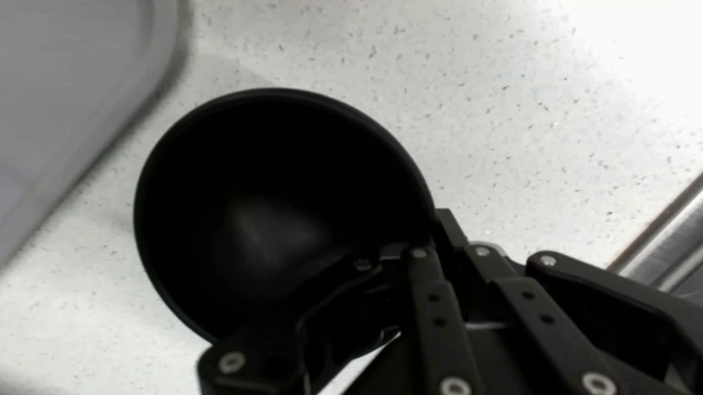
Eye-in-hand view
How far away does the spot at (238,238) sit from the point where this was shot in inches?
Answer: It's roughly 7.9 inches from the lens.
Can you measure the spot at (324,34) to the spot at (572,267) in inches?
Answer: Roughly 5.9 inches in a straight line.
depth of the spot at (522,152)
[inches]
Answer: Approximately 8.6 inches.
